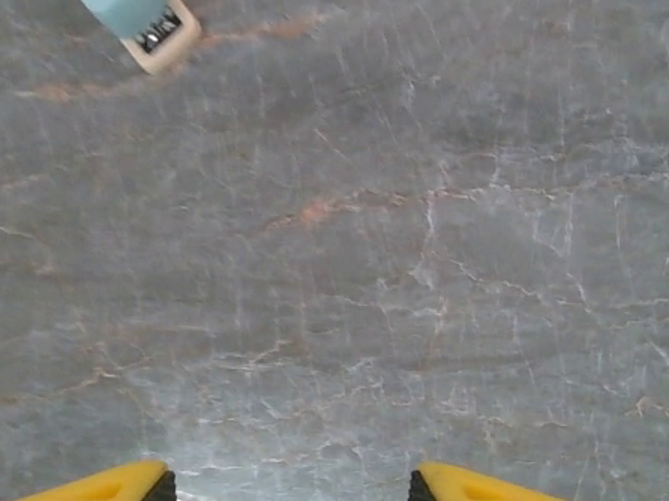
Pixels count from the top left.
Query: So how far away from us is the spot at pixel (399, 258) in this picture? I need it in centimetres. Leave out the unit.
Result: 31.3
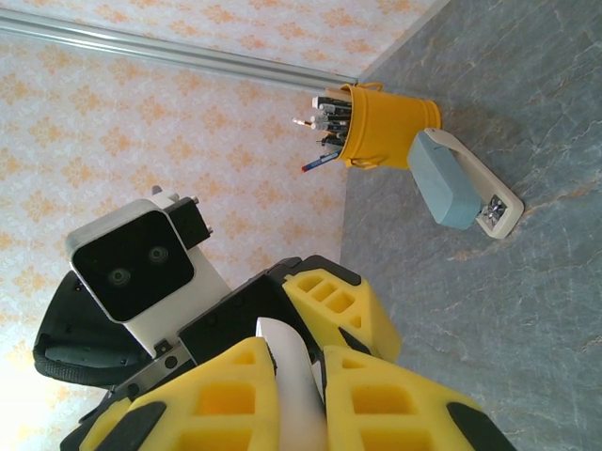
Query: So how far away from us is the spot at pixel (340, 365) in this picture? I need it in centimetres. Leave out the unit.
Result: 7.7
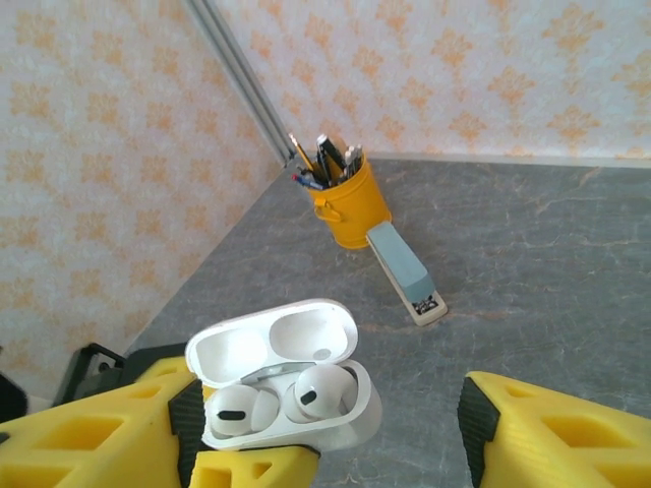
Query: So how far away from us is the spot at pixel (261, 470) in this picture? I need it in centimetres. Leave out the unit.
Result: 12.4
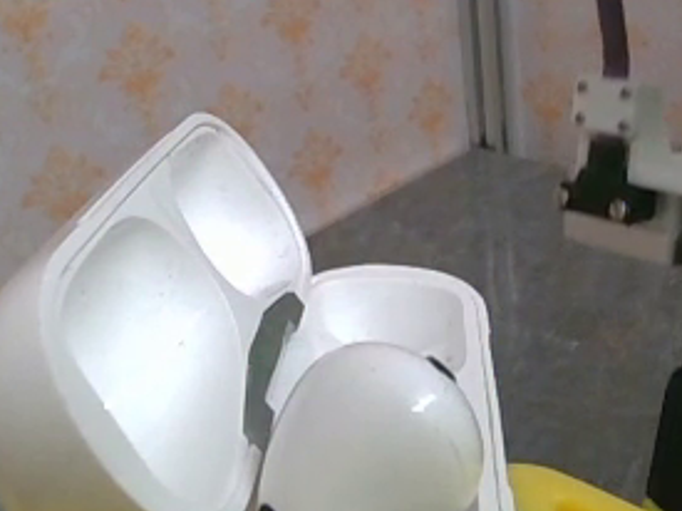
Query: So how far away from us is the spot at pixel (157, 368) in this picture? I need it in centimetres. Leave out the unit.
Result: 7.1
